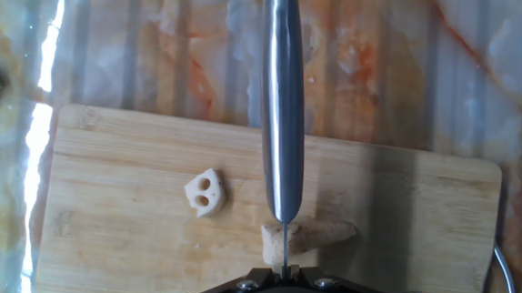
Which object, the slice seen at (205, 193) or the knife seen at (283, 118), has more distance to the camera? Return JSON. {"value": "slice"}
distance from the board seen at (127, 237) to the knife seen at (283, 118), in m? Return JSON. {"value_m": 0.201}
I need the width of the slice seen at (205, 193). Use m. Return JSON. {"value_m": 0.027}
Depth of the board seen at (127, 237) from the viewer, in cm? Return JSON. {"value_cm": 30.5}
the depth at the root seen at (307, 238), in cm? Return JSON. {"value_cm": 29.9}
